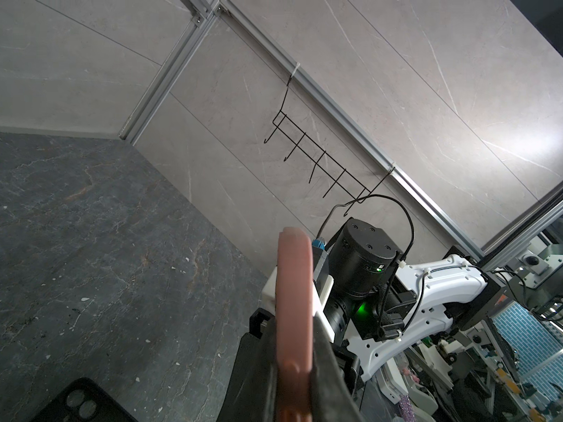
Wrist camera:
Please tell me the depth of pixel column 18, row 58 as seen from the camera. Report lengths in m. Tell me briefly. Roughly 0.429 m from the viewpoint.
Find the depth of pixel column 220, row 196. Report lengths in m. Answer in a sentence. It's roughly 0.785 m from the lens.
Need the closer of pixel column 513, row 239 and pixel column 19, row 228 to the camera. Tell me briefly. Pixel column 19, row 228, I think.
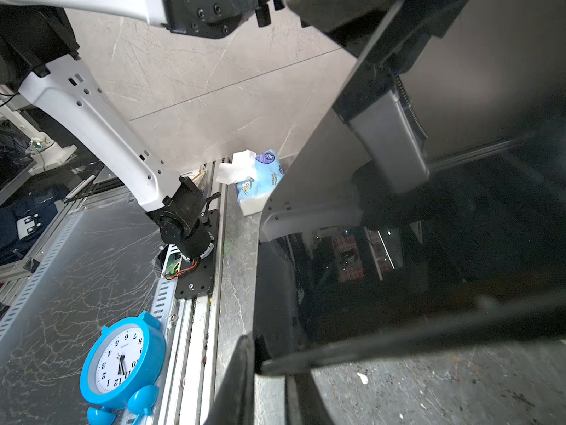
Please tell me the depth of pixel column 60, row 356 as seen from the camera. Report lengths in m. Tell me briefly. Roughly 0.392 m from the viewpoint.
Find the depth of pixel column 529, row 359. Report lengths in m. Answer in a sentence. It's roughly 0.267 m from the lens.
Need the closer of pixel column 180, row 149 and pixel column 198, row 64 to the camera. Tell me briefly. Pixel column 198, row 64, I think.
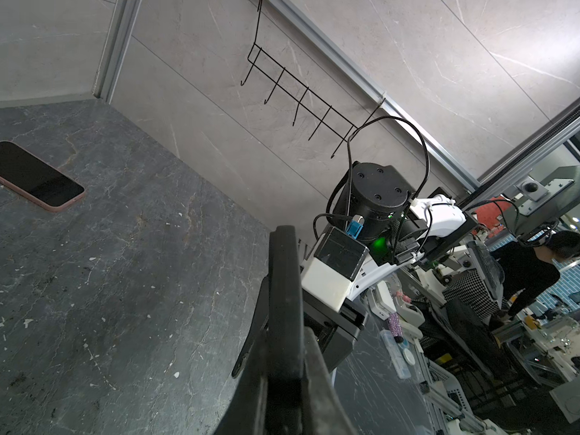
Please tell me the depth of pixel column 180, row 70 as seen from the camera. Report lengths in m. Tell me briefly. Roughly 0.673 m from the viewpoint.
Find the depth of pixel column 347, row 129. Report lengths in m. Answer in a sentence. It's roughly 0.673 m from the lens.
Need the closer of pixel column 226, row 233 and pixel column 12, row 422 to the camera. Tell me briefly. Pixel column 12, row 422, I think.
